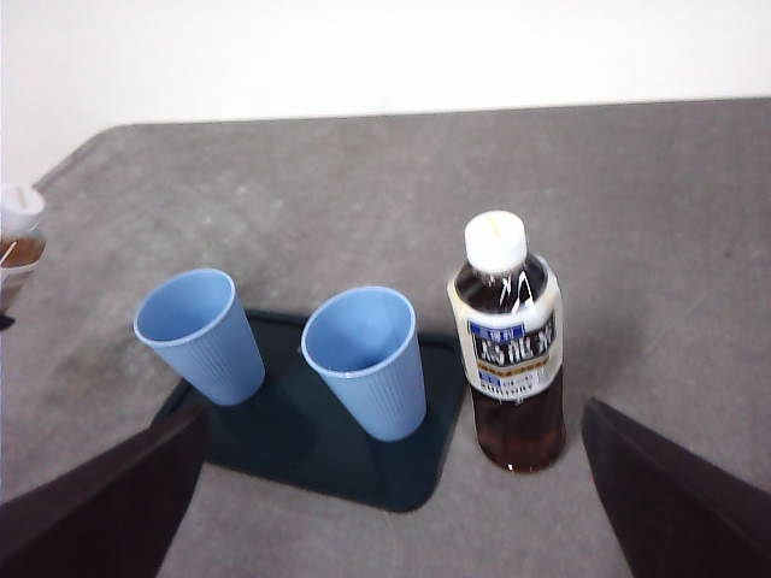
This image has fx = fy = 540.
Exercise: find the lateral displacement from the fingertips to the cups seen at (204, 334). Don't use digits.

left: fifteen centimetres

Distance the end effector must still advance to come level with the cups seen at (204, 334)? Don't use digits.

twenty-seven centimetres

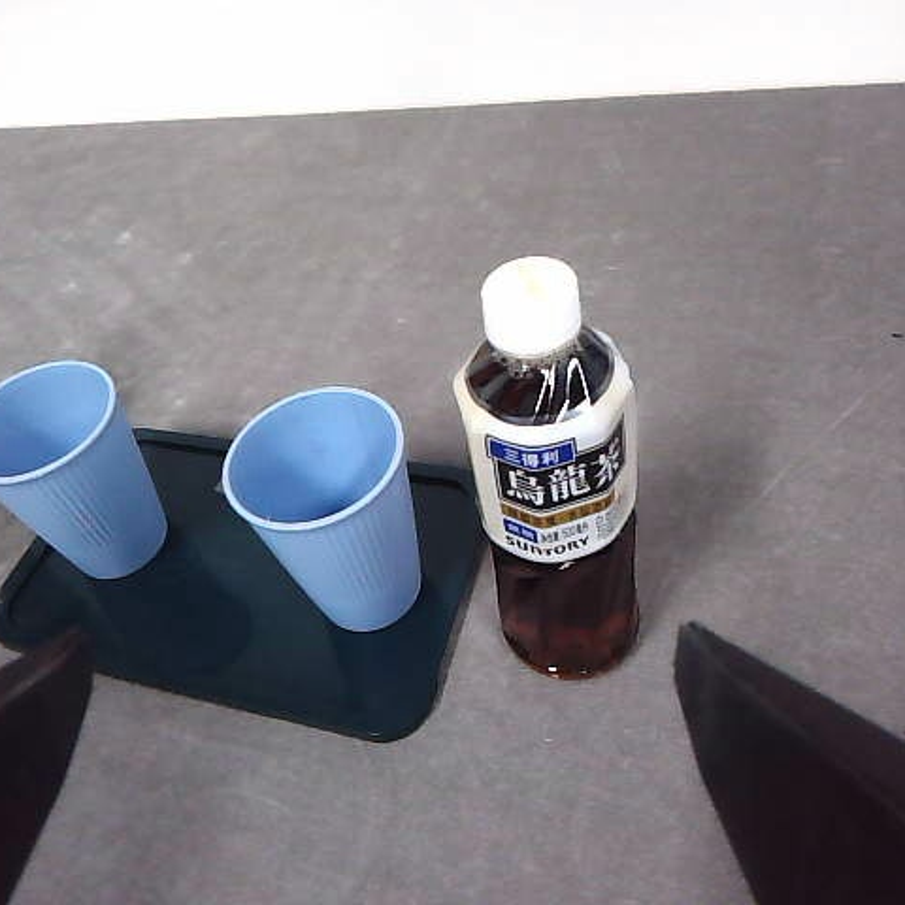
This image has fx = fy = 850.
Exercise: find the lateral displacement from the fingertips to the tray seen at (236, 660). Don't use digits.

left: seven centimetres

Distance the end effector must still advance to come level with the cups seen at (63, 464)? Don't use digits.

twenty-seven centimetres

